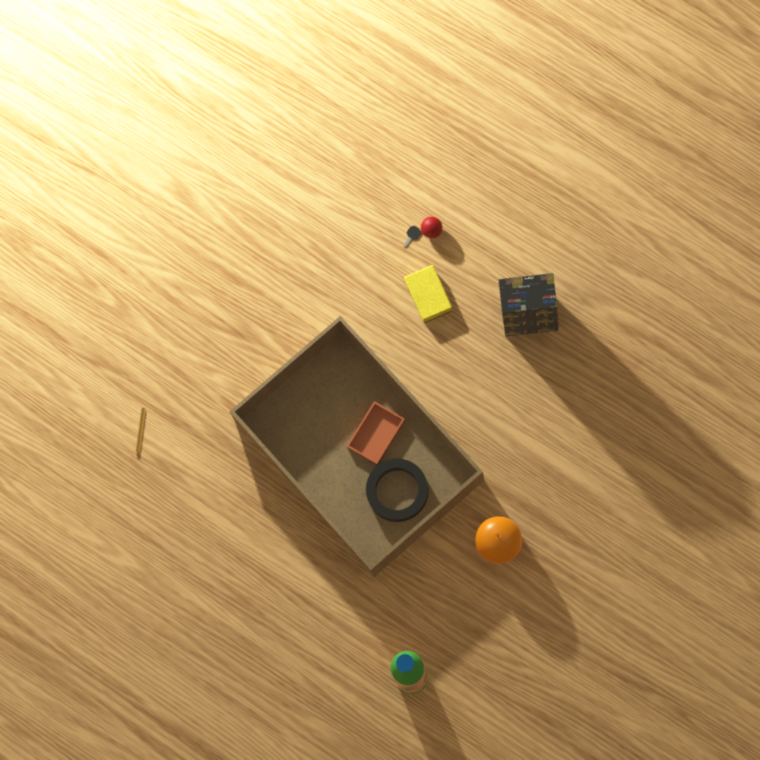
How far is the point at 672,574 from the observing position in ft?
16.665

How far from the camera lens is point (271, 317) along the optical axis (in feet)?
17.205

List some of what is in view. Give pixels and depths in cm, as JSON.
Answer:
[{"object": "tray", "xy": [375, 433], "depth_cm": 517.3}, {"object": "sponge", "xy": [428, 294], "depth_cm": 520.7}]

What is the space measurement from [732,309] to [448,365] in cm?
51.5

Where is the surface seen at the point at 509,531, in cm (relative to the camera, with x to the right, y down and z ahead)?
(22.5, 26.3, 504.7)

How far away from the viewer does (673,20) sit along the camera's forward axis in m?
5.320

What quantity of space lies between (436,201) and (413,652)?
849 mm

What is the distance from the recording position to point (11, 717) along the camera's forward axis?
5108 mm

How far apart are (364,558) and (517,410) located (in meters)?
0.391

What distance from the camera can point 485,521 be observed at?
507.1 centimetres

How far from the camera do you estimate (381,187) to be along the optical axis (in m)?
5.286

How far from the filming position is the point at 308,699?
5076 mm

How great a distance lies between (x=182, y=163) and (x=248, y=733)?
3.449ft

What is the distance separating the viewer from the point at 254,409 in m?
5.203

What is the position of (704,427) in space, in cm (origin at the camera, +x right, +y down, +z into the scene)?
(57.3, 8.4, 513.7)
